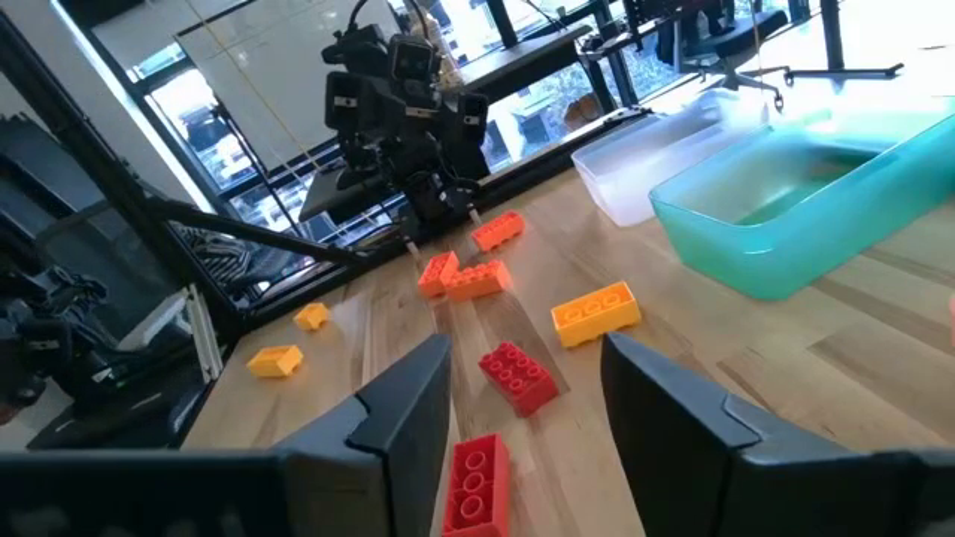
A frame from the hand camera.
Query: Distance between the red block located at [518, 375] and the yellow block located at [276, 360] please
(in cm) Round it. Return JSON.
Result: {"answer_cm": 33}
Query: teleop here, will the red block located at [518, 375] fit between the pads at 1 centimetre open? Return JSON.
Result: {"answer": false}
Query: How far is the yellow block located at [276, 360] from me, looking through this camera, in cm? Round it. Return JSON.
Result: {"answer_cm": 55}
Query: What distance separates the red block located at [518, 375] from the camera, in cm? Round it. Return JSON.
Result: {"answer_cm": 35}
